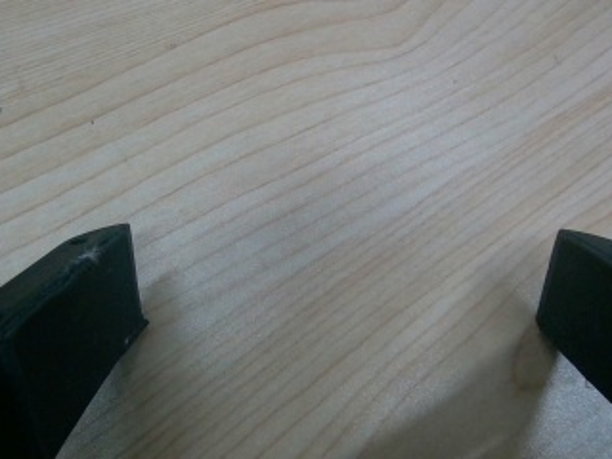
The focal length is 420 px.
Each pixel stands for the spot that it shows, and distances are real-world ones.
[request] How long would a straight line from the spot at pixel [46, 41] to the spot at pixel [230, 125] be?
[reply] 7.0 cm
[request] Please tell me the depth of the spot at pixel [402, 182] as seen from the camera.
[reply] 11.2 cm
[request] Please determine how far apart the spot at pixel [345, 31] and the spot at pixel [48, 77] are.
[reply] 9.4 cm
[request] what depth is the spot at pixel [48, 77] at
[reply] 12.4 cm
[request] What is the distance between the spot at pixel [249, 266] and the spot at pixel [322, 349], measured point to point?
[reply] 2.6 cm
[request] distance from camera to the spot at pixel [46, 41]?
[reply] 13.1 cm
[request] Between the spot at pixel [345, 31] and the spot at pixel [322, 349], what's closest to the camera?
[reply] the spot at pixel [322, 349]
